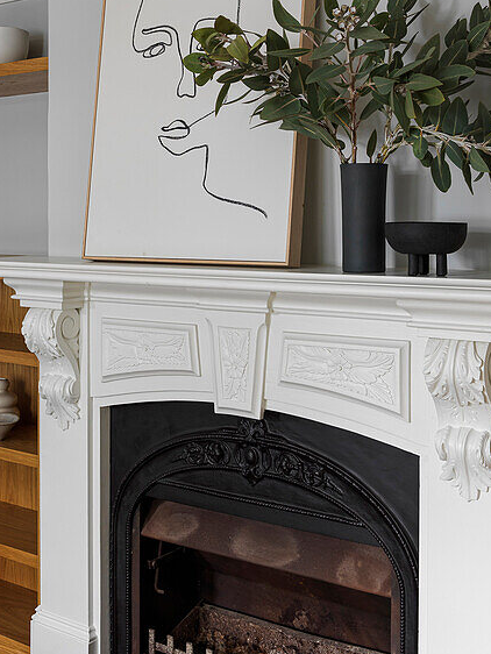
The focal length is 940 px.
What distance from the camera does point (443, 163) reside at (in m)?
1.67

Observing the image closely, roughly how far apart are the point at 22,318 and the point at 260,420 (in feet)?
4.10

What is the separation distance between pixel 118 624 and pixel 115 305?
780mm

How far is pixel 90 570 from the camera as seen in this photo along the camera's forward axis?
7.82 feet

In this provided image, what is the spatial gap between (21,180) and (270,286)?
1.48 meters

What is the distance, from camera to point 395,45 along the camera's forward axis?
1697 millimetres

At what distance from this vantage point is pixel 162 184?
212cm

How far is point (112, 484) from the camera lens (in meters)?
2.37

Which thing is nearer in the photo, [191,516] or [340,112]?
[340,112]

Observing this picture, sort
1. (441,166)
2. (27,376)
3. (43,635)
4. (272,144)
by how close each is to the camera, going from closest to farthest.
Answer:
(441,166) < (272,144) < (43,635) < (27,376)

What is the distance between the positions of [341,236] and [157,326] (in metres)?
0.49

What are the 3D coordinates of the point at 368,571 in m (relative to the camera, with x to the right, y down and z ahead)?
(0.25, 0.49, 2.03)

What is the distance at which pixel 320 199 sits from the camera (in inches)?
79.1

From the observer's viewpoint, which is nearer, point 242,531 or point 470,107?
point 470,107

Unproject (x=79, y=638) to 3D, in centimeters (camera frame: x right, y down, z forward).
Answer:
(-41, 75, 239)

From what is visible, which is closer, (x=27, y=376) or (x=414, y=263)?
(x=414, y=263)

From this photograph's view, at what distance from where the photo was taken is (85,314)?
2292mm

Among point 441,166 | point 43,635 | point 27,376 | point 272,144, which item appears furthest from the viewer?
point 27,376

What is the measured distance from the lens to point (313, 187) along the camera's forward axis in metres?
2.01

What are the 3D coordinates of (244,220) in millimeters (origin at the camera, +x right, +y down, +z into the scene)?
(-1, -226, 1993)

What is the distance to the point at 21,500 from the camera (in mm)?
3054

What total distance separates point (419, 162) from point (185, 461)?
2.86ft

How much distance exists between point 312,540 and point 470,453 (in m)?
0.49
